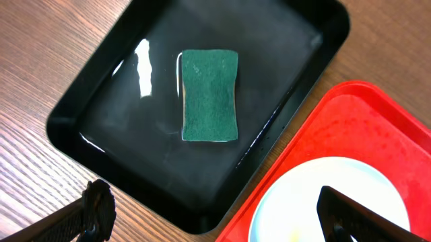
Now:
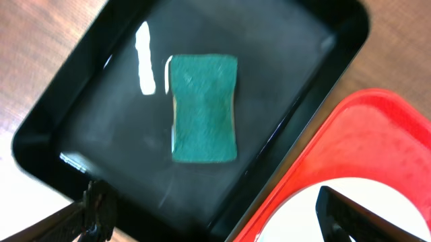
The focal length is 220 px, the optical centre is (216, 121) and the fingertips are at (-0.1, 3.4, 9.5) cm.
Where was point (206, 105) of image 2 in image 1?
[212, 92]
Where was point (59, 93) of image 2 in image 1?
[85, 82]
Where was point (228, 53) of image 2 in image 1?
[230, 49]
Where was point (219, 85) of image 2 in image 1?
[223, 75]
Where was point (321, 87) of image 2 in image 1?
[310, 77]
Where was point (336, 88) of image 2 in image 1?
[323, 80]
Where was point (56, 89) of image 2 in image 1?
[83, 79]
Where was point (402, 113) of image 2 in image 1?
[381, 102]
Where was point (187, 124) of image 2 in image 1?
[195, 109]
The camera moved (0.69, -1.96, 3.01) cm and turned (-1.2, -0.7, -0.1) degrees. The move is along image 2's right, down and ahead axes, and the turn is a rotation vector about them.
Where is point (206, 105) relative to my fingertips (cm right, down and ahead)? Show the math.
Match in image 1: (212, 92)
Lens distortion: small
With the camera's turn undone = (212, 92) rotated by (1.2, 0.7, 0.1) degrees = (215, 87)
Shift in y = 87 - 105 = -18 px
Pixels from centre = 87 - 121 = -34 px
Depth = (focal length · move down - pixels from centre · move ahead) / shift = (220 · (-1.96) - (-34) · 3.01) / (-18) = (-431.2 - (-102.34)) / (-18) = -328.86 / (-18) = 18.3 cm
Right of the camera = (x - centre x) · depth / focal length = (206 - 216) · 18.3 / 220 = -0.8 cm
Down from the camera = (y - centre y) · depth / focal length = (105 - 121) · 18.3 / 220 = -1.3 cm
Offset = (right, down, depth) - fingertips = (-0.8, -1.3, 18.3) - (-0.1, 3.4, 9.5) = (-0.7, -4.7, 8.8) cm
If I closed now, would that point be between the fingertips? no
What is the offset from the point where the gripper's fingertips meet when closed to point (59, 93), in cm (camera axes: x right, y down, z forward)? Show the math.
Match in image 1: (85, 82)
Lens distortion: small
With the camera's turn undone = (85, 82) rotated by (1.2, 0.7, 0.1) degrees = (88, 77)
Shift in x = 88 - 59 = 29 px
Pixels from centre = 88 - 216 = -128 px
Depth = (focal length · move right - pixels from centre · move ahead) / shift = (220 · 0.69 - (-128) · 3.01) / 29 = (151.8 - (-385.28)) / 29 = 537.08 / 29 = 18.5 cm
Right of the camera ≈ -13.4 cm
Down from the camera ≈ -2.4 cm
Offset = (right, down, depth) - fingertips = (-13.4, -2.4, 18.5) - (-0.1, 3.4, 9.5) = (-13.3, -5.8, 9.0) cm
If I closed now, would that point be between the fingertips? no
